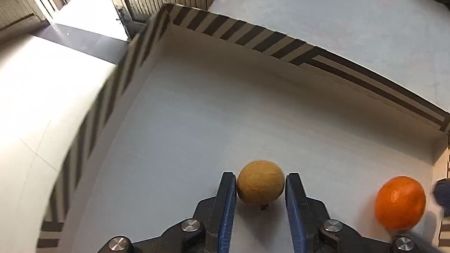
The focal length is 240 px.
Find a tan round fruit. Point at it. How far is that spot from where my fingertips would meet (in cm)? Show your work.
Where the fingertips would meet: at (258, 186), depth ≈ 13.1 cm
Tan round fruit: at (261, 187), depth ≈ 11.2 cm
Ahead = object depth - fingertip depth = 11.2 - 13.1 = -1.9 cm
Right of the fingertips ≈ 0.1 cm
Down from the fingertips ≈ -0.5 cm
Total distance = √(ahead² + right² + down²) = √((-1.9)² + 0.1² + (-0.5)²) = 2.0 cm
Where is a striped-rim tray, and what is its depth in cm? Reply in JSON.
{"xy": [270, 46], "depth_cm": 14.0}
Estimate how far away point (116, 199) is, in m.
0.119
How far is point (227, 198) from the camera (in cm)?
9.8
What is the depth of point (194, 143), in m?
0.137
